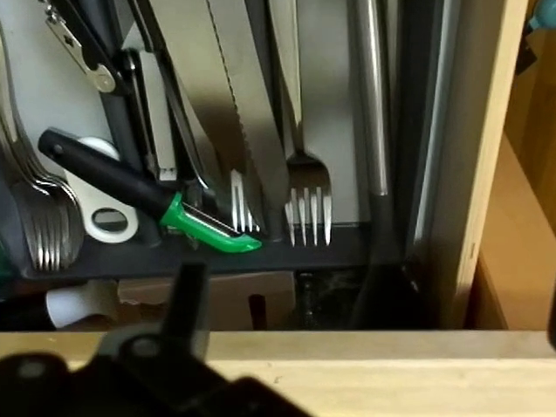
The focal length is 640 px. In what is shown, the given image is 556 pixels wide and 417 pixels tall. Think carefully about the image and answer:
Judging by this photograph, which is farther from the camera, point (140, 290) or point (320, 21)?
point (140, 290)

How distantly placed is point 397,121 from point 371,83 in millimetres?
41

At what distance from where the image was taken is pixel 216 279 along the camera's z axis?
1.744ft

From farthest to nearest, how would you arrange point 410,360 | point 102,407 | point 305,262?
point 305,262 > point 410,360 > point 102,407

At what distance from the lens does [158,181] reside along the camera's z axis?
50.4cm

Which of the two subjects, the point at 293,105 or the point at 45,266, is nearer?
the point at 293,105

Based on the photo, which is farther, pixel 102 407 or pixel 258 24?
pixel 258 24

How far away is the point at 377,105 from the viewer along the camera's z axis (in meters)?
0.43

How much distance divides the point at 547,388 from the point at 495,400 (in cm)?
3.1

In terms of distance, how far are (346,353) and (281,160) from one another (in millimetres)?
172

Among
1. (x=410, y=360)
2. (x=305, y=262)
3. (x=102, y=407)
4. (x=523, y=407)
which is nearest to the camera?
(x=102, y=407)

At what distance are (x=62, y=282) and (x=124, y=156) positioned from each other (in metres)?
0.15

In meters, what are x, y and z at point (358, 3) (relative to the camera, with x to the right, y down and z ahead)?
(0.051, -0.130, 0.412)

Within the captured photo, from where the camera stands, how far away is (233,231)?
0.52 m

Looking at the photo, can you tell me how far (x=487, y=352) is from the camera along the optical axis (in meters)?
0.38

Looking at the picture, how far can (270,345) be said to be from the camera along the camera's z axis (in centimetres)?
38.5

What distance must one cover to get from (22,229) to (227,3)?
0.26 m

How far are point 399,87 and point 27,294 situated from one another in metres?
0.38

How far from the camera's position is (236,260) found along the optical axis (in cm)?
52.9

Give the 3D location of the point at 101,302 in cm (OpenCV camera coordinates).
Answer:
(-16.1, 8.6, 57.8)

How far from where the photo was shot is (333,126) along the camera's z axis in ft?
1.61

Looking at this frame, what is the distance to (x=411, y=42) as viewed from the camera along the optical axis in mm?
427

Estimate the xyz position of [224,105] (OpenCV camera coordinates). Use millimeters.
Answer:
(-39, -74, 461)
